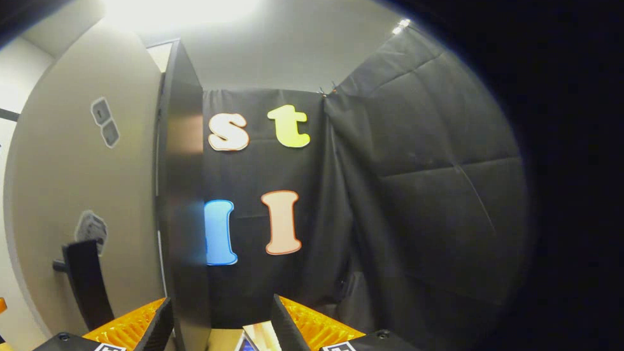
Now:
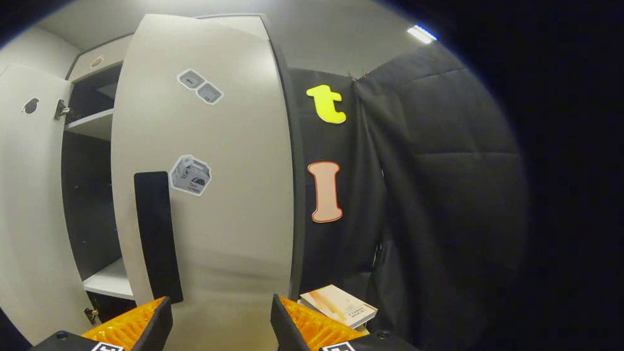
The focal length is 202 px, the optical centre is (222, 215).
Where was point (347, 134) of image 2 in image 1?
[311, 158]
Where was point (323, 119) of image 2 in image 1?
[283, 143]
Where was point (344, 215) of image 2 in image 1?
[304, 247]
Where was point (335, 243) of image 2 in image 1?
[295, 276]
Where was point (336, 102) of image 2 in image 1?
[300, 123]
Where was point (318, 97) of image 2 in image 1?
[279, 119]
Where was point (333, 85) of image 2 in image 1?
[300, 103]
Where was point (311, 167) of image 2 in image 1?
[264, 198]
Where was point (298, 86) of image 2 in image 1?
[260, 109]
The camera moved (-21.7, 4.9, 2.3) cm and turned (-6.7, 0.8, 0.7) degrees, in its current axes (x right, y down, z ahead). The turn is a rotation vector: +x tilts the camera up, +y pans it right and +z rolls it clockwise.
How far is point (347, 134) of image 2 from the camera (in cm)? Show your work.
In image 1: (311, 158)
Lens distortion: too large to triangulate
Depth by eye ≈ 77.5 cm
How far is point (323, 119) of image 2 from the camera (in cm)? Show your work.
In image 1: (283, 143)
Lens distortion: too large to triangulate
Depth by eye ≈ 77.4 cm
